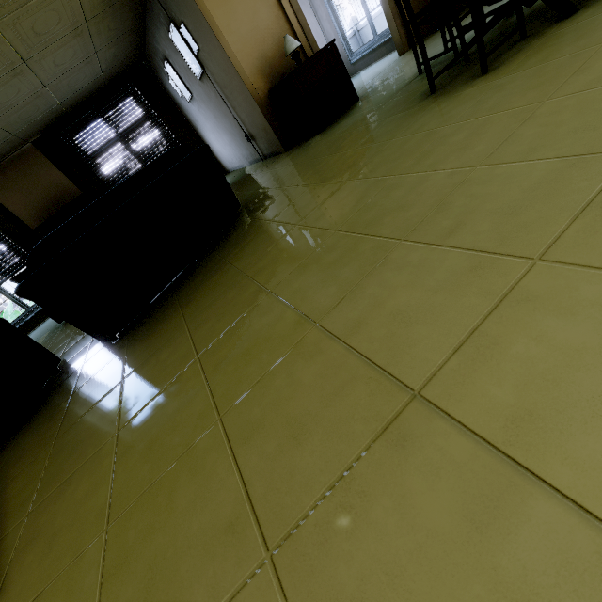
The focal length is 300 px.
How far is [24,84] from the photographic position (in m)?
4.46

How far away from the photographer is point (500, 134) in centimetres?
142

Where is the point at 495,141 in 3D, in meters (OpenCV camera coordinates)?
(0.90, -0.74, 1.39)

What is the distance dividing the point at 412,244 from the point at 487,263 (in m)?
0.33

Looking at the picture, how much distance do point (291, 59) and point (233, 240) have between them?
351 cm

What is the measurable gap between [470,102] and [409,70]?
8.71 ft

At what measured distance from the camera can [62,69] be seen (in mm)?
4789

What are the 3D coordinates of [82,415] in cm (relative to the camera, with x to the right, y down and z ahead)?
(-133, 69, 183)

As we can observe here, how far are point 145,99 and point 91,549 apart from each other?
8.62 metres

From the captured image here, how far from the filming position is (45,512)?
130 centimetres

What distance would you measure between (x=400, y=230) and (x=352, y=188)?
0.83 meters

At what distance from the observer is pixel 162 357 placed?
69.7 inches

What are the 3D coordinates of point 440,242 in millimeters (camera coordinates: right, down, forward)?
(511, -215, 1101)

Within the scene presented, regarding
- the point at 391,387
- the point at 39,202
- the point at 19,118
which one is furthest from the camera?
the point at 39,202

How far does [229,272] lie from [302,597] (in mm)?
1868

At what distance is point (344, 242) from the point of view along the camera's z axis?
1.52 meters

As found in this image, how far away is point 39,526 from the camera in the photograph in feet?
4.09

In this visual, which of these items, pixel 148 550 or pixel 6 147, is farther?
pixel 6 147

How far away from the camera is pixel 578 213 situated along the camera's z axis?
0.85 m

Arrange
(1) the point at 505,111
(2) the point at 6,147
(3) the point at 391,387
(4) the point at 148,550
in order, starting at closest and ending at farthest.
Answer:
(3) the point at 391,387 < (4) the point at 148,550 < (1) the point at 505,111 < (2) the point at 6,147

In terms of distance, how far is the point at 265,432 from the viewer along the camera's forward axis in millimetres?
925

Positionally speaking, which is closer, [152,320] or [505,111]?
[505,111]

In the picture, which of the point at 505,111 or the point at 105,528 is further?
the point at 505,111
